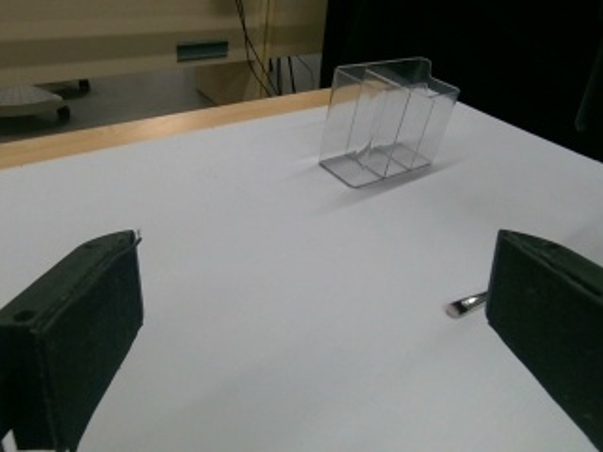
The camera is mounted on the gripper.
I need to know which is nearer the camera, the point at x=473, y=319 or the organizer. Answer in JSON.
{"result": "point at x=473, y=319"}

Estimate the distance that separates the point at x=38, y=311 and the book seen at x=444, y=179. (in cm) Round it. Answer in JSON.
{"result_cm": null}

